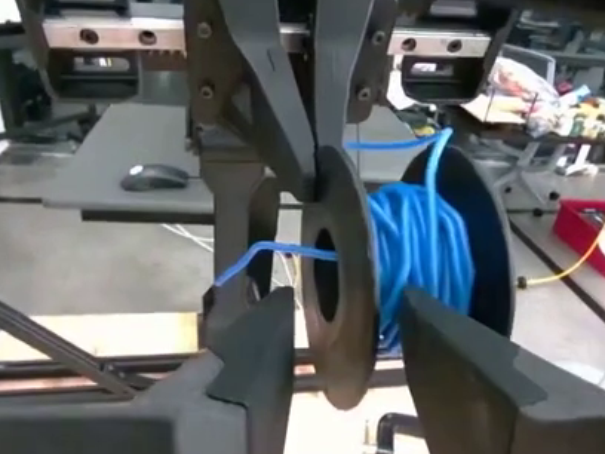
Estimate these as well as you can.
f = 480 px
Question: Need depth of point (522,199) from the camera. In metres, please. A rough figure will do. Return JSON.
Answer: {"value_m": 3.36}

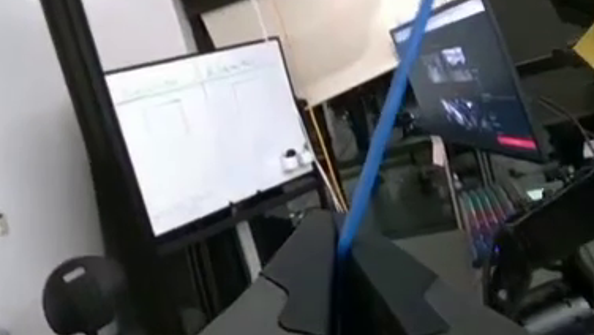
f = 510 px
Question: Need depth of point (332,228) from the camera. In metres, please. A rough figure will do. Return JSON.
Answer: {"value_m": 0.10}

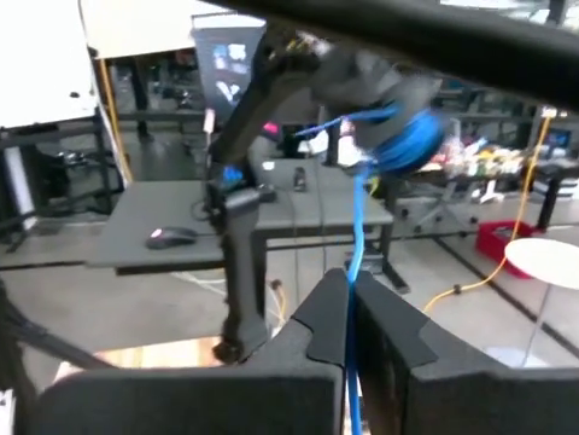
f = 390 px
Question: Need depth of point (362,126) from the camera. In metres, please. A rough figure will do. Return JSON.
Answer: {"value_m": 0.38}

